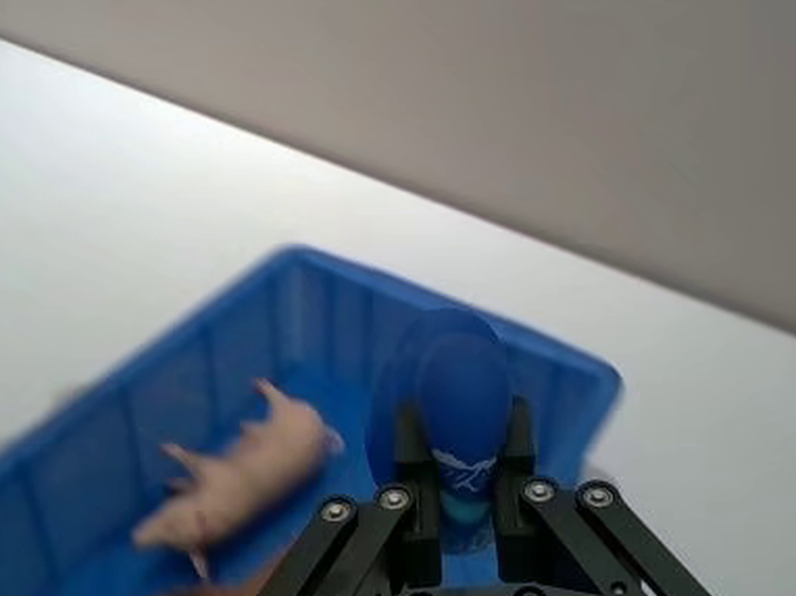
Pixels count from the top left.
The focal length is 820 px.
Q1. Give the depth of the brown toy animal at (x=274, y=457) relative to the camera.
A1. About 33.7 cm

